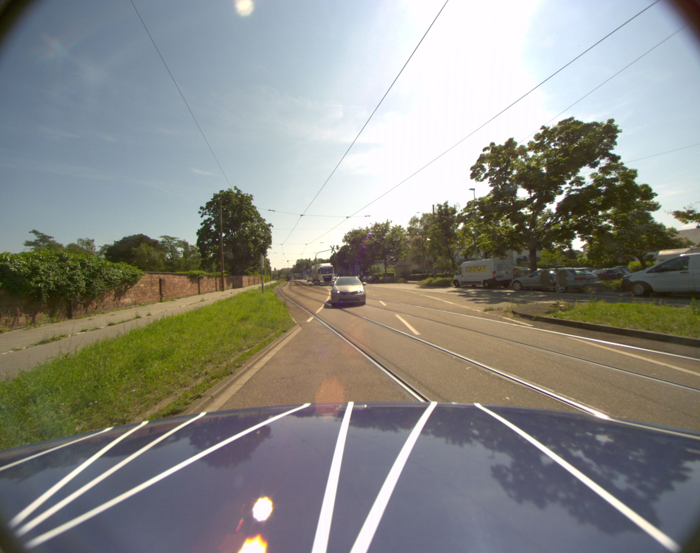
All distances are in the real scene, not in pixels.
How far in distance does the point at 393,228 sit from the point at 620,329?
142ft

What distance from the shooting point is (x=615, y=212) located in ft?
63.8

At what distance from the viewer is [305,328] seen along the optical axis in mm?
8098

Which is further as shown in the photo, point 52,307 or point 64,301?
point 64,301

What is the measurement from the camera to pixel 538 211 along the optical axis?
1891 cm

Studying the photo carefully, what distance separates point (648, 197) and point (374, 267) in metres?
56.7

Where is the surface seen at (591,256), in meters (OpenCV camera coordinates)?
(33.67, -3.15, 34.40)

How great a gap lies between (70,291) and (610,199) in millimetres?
28602

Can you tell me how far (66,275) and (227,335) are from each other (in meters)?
8.14

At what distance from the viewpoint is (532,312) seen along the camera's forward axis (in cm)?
811

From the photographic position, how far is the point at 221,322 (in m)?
7.97

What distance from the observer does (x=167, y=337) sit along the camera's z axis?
20.8 feet

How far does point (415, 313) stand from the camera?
9982 millimetres

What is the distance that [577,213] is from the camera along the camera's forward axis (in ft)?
56.5

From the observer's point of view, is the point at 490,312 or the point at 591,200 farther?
the point at 591,200

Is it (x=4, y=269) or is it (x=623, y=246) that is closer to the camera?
(x=4, y=269)

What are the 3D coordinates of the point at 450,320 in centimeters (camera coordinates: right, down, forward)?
(333, 137, 828)

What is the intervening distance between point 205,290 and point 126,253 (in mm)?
71014

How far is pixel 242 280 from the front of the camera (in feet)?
138

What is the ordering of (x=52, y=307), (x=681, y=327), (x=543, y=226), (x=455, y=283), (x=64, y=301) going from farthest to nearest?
(x=455, y=283) → (x=543, y=226) → (x=64, y=301) → (x=52, y=307) → (x=681, y=327)

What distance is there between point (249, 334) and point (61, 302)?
949 centimetres

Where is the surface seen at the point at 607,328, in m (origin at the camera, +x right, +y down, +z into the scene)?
(5.95, 1.14, 5.70)

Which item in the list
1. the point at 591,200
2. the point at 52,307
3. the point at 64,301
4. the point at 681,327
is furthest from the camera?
the point at 591,200
